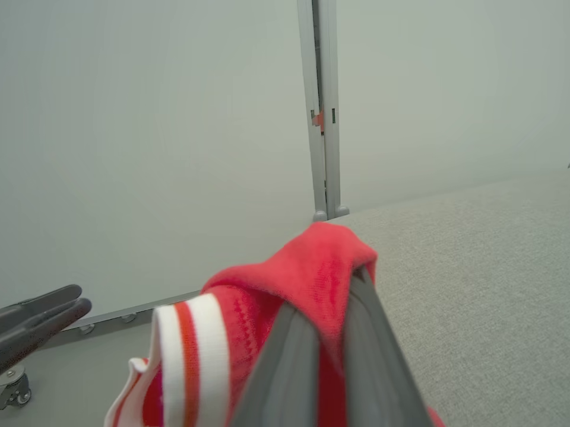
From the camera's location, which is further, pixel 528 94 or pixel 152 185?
pixel 528 94

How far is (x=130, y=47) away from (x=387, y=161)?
2.048ft

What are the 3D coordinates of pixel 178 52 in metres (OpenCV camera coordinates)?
(-0.204, -0.310, 0.579)

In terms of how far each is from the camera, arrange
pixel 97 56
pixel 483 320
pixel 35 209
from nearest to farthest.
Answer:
pixel 483 320 < pixel 97 56 < pixel 35 209

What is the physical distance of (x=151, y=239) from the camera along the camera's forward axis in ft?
2.392

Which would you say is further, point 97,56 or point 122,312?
point 122,312

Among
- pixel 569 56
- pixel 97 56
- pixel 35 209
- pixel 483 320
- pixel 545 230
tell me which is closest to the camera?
pixel 483 320

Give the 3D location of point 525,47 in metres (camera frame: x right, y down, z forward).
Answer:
(0.661, -0.462, 0.705)

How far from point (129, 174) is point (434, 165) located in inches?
30.81

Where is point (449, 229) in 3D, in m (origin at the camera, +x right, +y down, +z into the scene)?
(0.237, 0.024, 0.395)

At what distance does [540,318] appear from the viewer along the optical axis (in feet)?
0.790

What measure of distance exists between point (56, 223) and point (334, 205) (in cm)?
63.9

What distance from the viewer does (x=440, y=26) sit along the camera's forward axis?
0.646 m

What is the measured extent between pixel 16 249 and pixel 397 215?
0.793 meters

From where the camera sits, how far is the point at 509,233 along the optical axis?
0.363 meters

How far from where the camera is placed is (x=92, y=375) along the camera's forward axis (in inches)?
27.23

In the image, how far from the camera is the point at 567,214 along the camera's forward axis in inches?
15.02

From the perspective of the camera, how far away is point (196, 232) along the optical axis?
74.6cm

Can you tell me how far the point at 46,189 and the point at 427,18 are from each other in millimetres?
912

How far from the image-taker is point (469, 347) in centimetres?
23.5

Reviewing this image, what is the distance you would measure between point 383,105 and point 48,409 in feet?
3.281

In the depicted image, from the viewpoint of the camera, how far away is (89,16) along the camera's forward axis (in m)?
0.527

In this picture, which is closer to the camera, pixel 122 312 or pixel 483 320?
pixel 483 320
